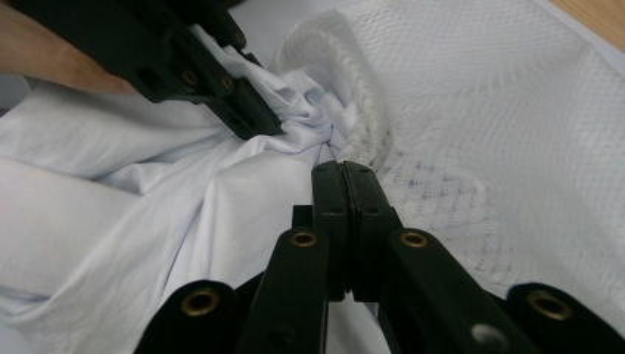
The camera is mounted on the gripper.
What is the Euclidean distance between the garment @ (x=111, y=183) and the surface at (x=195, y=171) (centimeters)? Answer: Somewhere around 5.1 centimeters.
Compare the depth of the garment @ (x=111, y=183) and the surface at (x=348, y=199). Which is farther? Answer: The farther one is the garment @ (x=111, y=183).
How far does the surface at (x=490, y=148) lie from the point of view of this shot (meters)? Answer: Around 0.242 meters.
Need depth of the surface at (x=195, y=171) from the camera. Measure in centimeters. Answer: Estimated at 20.1 centimeters.
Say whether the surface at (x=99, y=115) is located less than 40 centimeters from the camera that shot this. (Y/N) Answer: Y
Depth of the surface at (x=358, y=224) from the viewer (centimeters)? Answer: 8.3 centimeters.
